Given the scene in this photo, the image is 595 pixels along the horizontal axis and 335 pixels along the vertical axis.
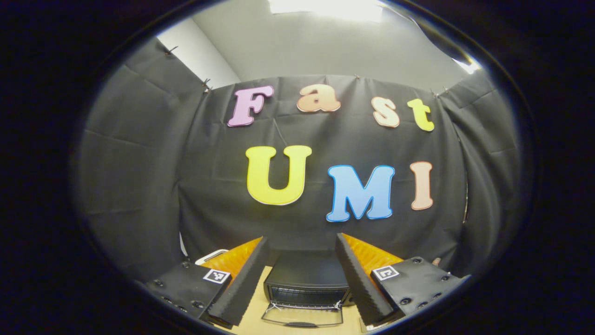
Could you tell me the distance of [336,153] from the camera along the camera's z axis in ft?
2.384

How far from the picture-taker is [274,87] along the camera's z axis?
2.819ft

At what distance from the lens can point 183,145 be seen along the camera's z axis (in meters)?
0.779

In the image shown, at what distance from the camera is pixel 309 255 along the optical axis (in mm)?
633

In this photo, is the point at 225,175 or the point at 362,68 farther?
the point at 362,68

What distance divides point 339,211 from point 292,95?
2.663 ft

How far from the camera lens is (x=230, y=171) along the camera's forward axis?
75.7 cm

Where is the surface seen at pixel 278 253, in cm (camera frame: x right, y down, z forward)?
(-9.7, 48.3, 65.1)

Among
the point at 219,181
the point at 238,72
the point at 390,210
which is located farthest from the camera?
the point at 238,72

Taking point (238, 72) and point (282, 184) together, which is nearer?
point (282, 184)

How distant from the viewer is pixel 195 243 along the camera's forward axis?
0.722 meters

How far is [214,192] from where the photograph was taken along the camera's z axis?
0.728 metres

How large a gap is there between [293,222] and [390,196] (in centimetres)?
51.5

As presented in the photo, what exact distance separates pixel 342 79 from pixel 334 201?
899 mm

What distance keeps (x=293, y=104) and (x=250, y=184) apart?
577mm

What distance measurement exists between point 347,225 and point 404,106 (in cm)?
94.5

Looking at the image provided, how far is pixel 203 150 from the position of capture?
0.799 metres

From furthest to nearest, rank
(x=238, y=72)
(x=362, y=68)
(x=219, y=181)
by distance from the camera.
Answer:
(x=238, y=72)
(x=362, y=68)
(x=219, y=181)

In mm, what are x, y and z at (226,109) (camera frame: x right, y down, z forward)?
(-490, -477, 856)

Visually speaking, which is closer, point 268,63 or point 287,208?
point 287,208

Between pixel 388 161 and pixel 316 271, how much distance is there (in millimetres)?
690

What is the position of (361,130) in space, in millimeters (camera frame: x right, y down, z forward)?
(352, -251, 735)

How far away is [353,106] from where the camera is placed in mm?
766
